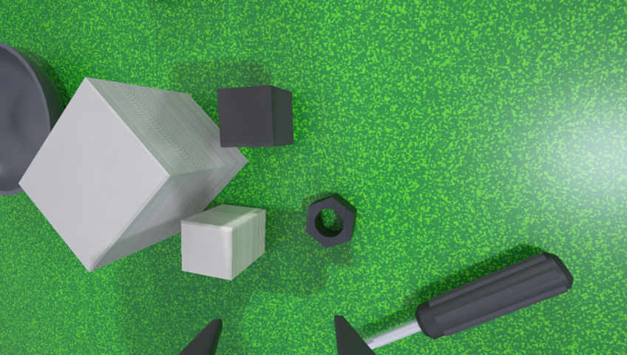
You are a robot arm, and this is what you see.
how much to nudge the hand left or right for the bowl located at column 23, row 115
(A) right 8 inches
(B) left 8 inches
B
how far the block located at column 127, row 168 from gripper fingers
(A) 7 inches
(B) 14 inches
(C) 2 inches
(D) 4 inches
D
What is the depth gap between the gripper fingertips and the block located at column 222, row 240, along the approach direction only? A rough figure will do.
2 inches
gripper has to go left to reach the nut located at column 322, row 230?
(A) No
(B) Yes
A
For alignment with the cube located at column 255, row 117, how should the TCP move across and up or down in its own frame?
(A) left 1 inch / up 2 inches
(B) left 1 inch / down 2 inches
A
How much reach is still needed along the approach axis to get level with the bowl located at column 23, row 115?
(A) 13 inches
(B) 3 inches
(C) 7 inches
C
